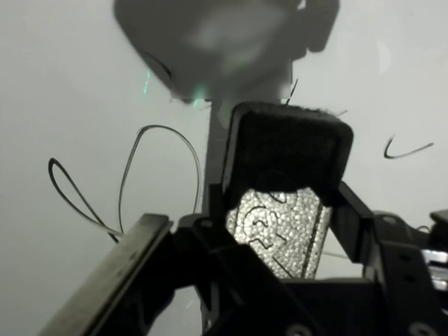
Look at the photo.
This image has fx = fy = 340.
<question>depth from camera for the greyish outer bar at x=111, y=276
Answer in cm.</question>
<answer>9.4 centimeters from the camera.</answer>
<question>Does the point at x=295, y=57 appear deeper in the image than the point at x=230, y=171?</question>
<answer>Yep</answer>
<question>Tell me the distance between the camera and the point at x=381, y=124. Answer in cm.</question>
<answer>The camera is 28.8 centimeters from the point at x=381, y=124.</answer>
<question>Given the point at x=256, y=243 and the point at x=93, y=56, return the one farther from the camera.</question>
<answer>It's the point at x=93, y=56.</answer>
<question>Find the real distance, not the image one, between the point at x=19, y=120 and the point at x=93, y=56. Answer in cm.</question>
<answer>approx 6.8 centimeters</answer>
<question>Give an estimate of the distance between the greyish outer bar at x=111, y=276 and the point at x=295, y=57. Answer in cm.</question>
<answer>The distance is about 22.9 centimeters.</answer>
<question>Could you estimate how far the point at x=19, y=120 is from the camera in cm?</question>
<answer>It's about 23.3 centimeters away.</answer>
